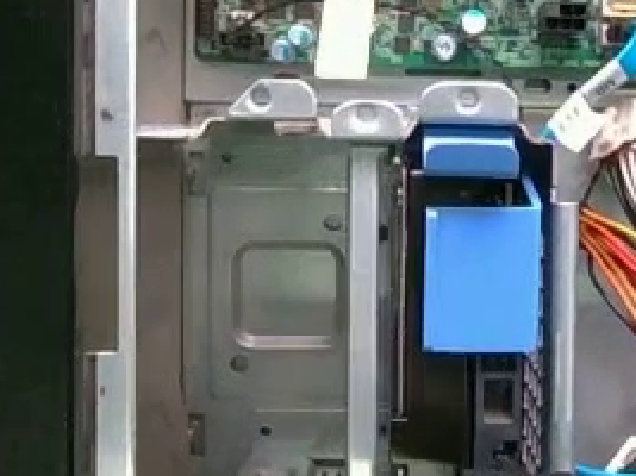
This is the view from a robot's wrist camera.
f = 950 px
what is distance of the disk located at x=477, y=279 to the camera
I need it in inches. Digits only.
6.5
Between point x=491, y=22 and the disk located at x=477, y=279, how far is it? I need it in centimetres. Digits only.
15.2
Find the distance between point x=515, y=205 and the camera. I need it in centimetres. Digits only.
17.4
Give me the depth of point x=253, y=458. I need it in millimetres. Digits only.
330
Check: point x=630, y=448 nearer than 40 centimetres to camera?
Yes.
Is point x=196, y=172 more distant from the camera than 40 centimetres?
No.
